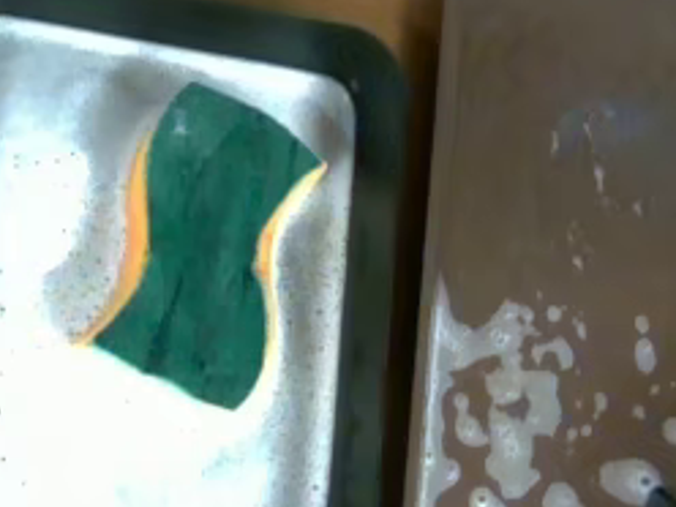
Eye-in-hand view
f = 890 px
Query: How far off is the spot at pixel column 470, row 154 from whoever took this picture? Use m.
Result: 0.415
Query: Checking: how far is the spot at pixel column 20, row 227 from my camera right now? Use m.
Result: 0.341
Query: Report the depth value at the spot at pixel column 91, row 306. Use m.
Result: 0.345
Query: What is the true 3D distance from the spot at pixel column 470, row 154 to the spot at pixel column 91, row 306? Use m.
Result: 0.185
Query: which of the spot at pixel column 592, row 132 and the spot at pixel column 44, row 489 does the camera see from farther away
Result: spot at pixel column 592, row 132
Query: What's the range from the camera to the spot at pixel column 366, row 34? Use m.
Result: 0.381
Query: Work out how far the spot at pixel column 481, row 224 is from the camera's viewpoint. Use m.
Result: 0.408
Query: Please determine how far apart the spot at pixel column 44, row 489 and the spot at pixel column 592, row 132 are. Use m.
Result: 0.294
